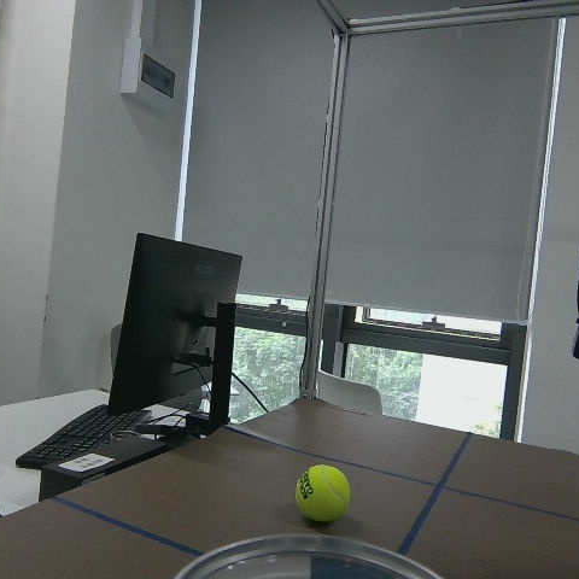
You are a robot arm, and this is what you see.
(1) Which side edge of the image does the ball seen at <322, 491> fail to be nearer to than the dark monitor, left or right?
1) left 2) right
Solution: 1) left
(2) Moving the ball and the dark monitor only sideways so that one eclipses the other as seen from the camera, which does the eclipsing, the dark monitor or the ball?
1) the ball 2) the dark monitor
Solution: 1) the ball
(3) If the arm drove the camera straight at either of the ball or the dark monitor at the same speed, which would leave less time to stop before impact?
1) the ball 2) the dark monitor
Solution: 1) the ball
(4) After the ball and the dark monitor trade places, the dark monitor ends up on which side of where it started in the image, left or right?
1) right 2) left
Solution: 1) right
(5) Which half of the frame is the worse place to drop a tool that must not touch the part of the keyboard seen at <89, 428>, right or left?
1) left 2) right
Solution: 1) left
